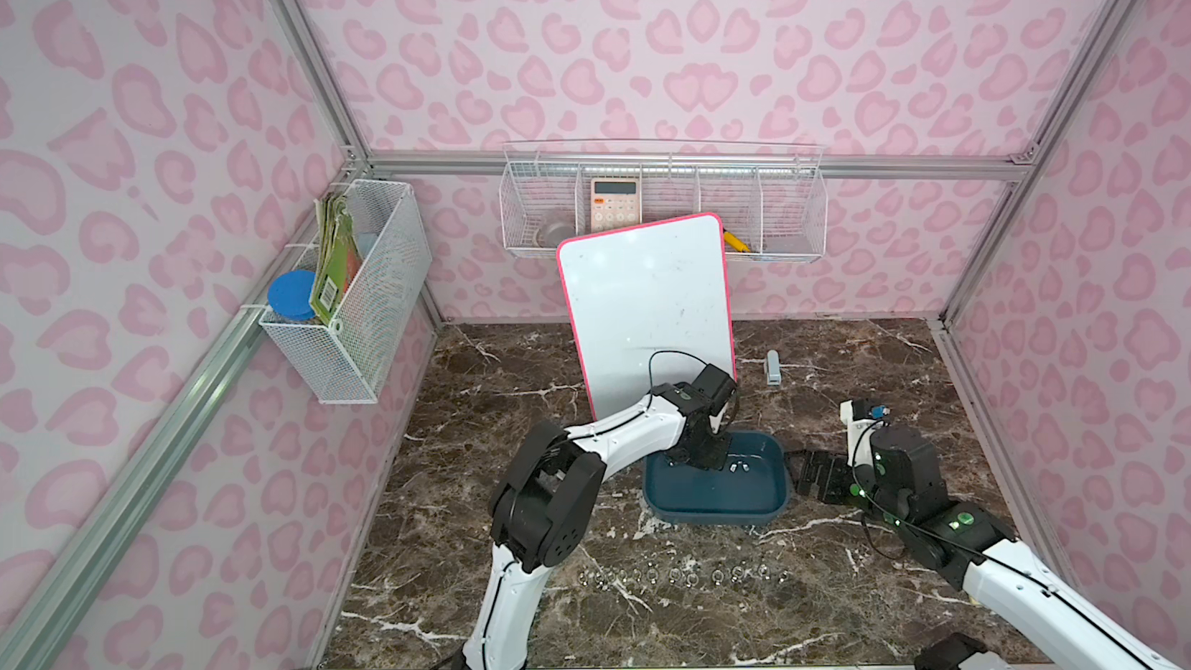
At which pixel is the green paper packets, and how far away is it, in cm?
(346, 266), 74.7 cm
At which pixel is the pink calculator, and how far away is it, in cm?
(614, 202), 96.1 cm
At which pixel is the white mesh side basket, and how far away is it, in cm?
(349, 359), 74.2 cm
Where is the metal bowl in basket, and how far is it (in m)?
(548, 235), 0.947 m
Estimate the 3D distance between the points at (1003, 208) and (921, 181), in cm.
17.0
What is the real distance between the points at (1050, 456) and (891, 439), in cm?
56.6
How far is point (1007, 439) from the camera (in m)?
1.073
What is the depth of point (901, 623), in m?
0.818
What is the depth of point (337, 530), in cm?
91.9
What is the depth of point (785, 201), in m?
1.051
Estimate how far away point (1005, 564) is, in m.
0.523
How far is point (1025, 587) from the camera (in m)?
0.503
